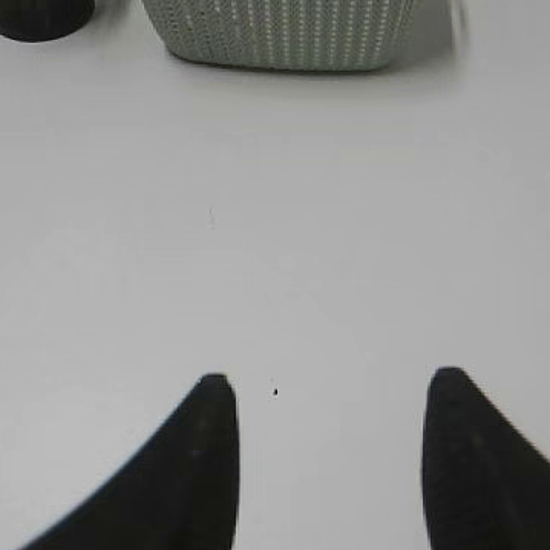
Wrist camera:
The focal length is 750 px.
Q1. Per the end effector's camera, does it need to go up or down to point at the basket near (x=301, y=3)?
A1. up

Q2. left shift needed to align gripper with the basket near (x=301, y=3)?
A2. Yes

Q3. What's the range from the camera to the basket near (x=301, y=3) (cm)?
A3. 47

